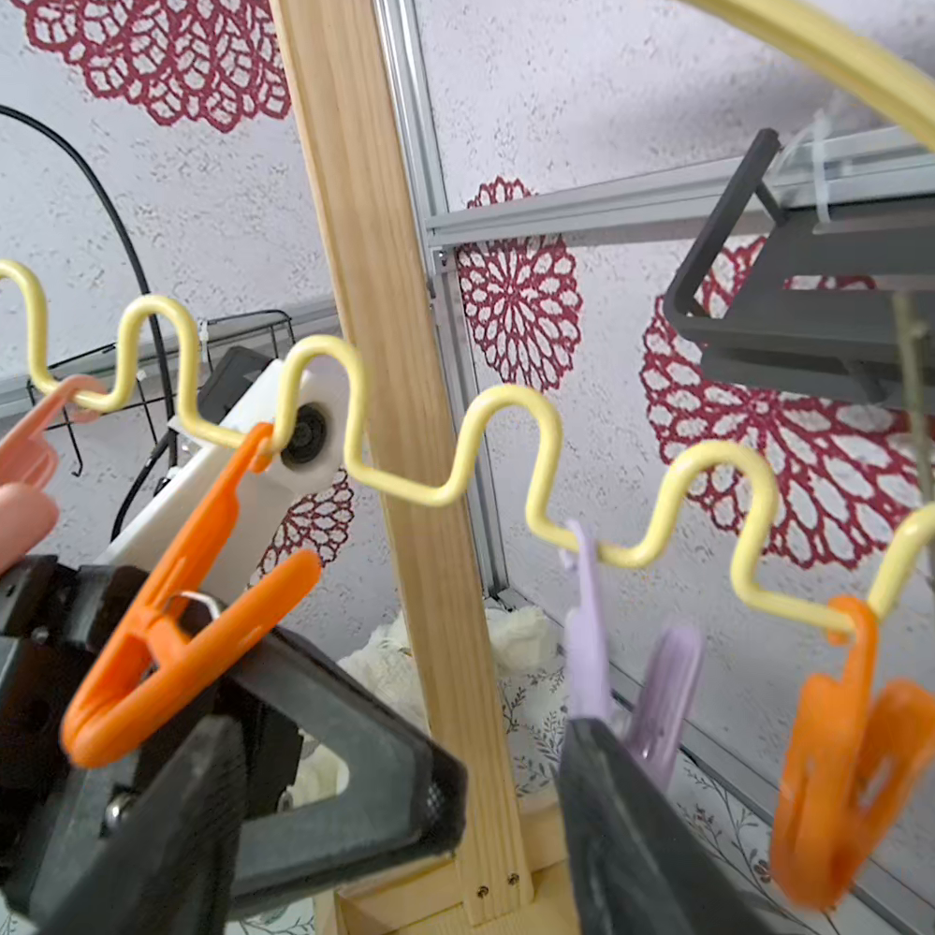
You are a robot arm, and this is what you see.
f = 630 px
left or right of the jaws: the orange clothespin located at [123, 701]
left
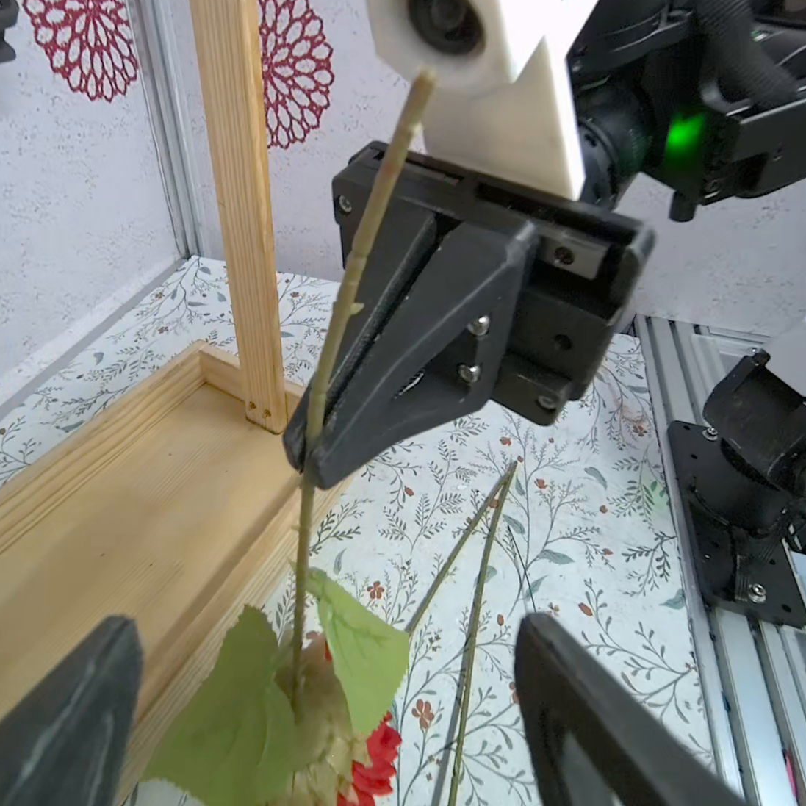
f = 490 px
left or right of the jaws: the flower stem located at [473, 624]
right
